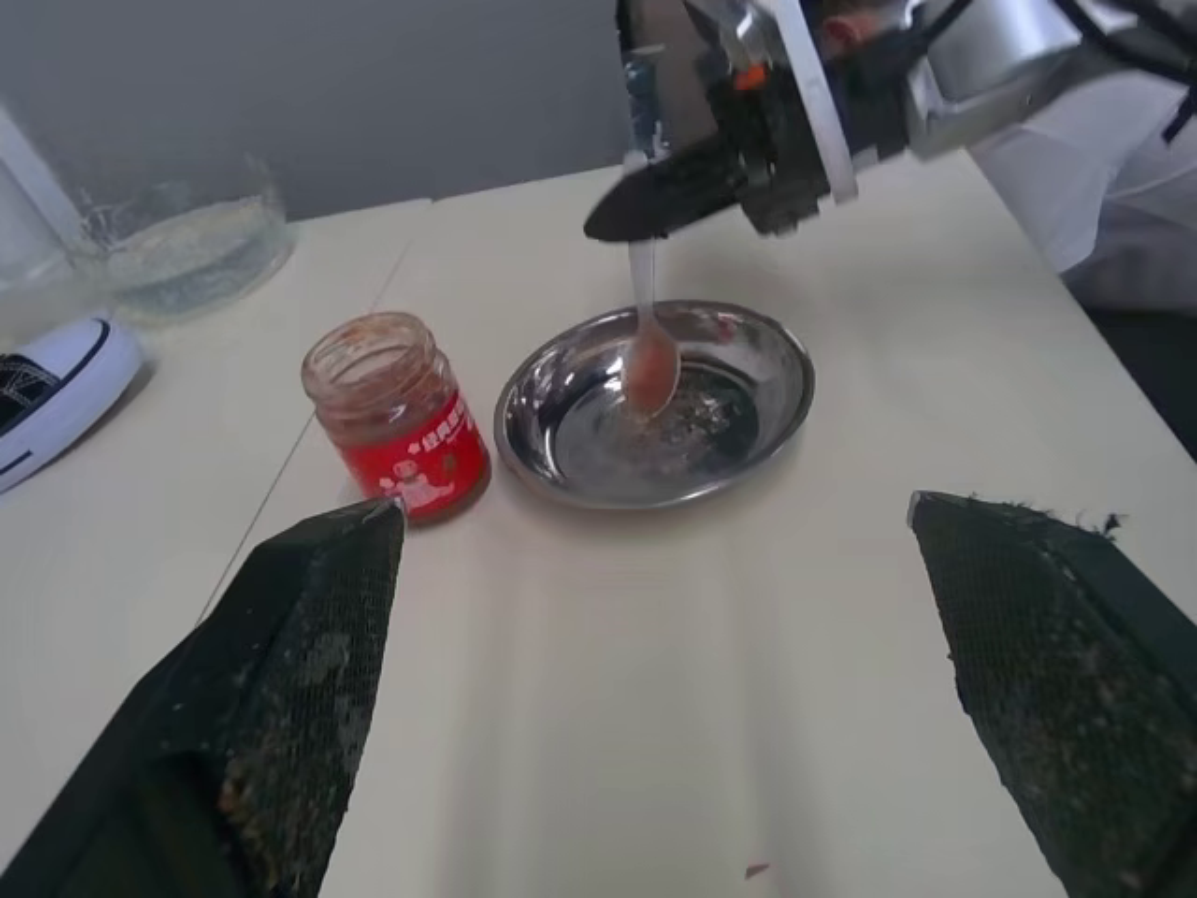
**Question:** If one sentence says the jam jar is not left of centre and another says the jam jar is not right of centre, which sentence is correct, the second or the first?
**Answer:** the second

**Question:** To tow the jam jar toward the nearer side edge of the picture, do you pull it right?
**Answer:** no

